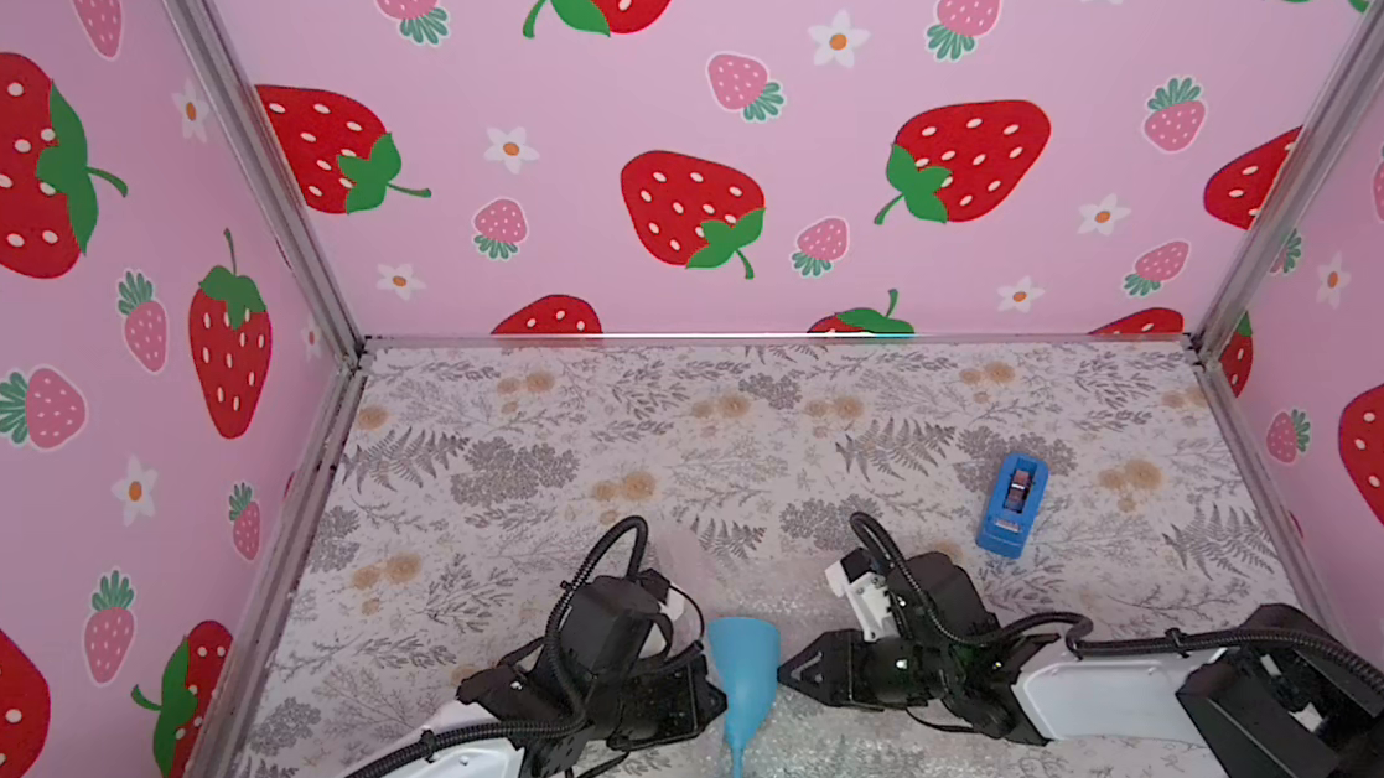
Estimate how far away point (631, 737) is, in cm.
73.1
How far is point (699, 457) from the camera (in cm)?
111.5
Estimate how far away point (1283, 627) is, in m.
0.521
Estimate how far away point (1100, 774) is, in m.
0.873
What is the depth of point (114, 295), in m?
0.819
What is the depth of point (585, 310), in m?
1.237
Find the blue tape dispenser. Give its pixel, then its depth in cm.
(1016, 493), 102.6 cm
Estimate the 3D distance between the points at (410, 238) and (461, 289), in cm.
9.7
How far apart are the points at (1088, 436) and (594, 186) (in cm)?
68.7
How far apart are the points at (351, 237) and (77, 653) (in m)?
0.570
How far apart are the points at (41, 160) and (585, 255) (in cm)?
58.3
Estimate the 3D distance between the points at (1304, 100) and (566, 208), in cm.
85.7
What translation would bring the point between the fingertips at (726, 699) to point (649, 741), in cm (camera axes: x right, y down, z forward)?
-6.4, 1.3, -7.6
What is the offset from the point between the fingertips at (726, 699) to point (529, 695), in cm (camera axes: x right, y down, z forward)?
-13.8, -6.2, -19.8
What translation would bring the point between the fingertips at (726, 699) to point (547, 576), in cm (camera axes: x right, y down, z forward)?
-20.1, -8.6, 16.9
